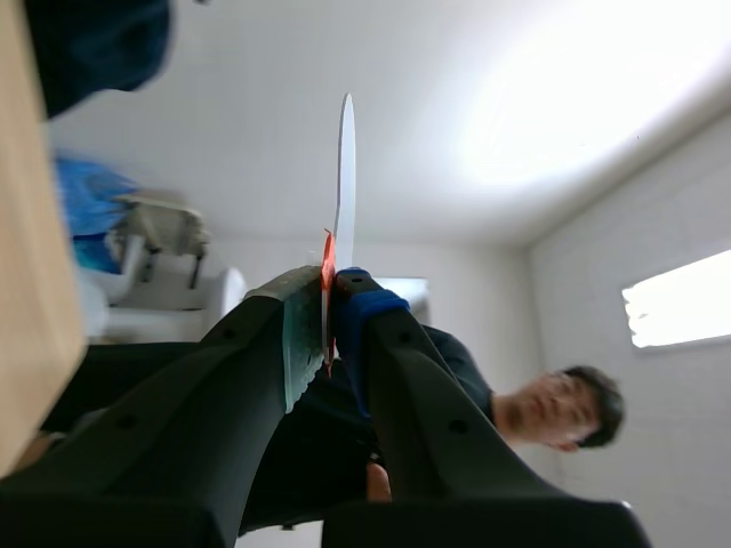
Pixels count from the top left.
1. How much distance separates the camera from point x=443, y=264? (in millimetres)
~2655 millimetres.
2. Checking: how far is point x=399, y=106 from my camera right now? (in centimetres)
~143.6 centimetres.
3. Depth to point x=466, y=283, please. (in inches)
~104.4 inches.
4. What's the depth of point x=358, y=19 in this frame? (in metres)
~1.112 metres.
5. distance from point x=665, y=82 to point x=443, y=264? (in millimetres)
~1518 millimetres.
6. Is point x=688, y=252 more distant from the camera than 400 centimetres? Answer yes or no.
No.
